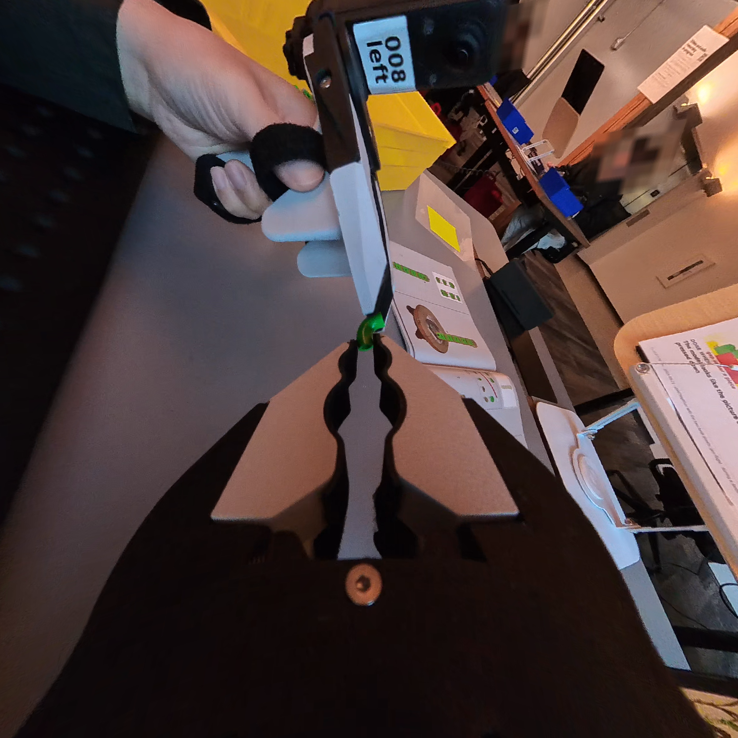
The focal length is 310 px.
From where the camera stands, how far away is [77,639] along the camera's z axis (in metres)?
0.122

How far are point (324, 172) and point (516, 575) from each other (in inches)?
6.76

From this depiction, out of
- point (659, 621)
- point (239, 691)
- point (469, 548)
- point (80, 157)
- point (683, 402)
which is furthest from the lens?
point (659, 621)

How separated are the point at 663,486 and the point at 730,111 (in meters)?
6.153

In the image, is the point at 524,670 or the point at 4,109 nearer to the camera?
the point at 524,670

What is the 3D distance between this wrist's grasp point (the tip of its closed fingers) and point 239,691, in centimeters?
12.7

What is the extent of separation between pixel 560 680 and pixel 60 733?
6.5 cm

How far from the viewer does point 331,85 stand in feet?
0.439

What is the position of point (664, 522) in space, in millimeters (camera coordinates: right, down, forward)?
(1860, 965, 1950)

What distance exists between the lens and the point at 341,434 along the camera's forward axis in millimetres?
240

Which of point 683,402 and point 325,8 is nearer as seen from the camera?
point 325,8

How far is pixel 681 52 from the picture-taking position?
2.359 meters

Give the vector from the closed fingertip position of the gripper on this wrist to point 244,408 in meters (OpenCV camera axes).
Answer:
(-0.080, 0.039, 0.050)

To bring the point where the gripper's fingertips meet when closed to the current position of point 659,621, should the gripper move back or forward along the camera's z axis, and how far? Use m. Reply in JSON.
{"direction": "forward", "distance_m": 0.257}

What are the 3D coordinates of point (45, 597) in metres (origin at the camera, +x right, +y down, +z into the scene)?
(-0.127, 0.090, 0.122)

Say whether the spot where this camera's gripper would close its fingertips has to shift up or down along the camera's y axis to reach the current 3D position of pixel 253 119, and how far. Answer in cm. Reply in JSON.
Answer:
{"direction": "up", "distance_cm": 11.0}

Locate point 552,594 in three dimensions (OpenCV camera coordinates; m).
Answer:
(0.031, 0.038, 0.052)

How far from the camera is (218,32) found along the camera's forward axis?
29.2 centimetres

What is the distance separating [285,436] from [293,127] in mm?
141

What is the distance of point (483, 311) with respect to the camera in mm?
516

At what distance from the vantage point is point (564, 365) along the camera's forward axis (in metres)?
2.978

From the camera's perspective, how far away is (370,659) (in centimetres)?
4.3

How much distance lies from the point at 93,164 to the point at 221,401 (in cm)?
16.7

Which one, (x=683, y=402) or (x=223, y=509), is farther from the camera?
(x=683, y=402)

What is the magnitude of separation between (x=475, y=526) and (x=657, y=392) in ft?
1.364

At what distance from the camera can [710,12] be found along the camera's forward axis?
3905mm

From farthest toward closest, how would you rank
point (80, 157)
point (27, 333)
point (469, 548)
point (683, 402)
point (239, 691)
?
point (683, 402) → point (80, 157) → point (27, 333) → point (469, 548) → point (239, 691)
